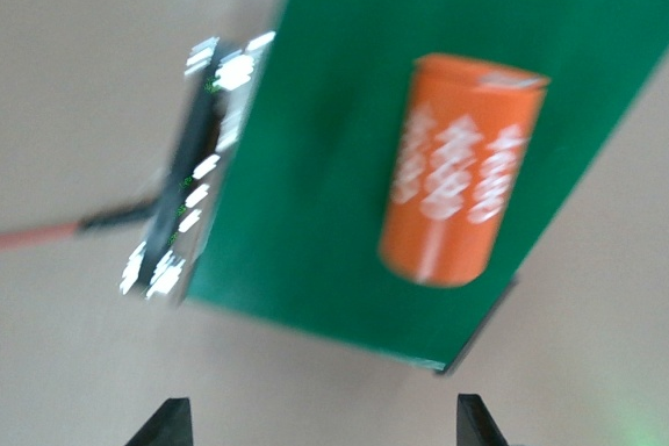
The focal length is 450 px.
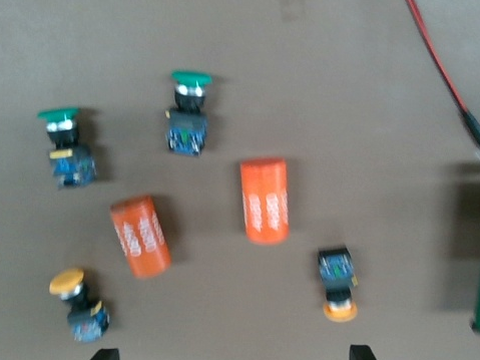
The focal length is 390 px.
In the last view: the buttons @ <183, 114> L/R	left
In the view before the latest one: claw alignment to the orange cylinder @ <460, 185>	4.8cm right, 8.0cm up
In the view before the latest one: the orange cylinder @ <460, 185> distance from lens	16.1cm
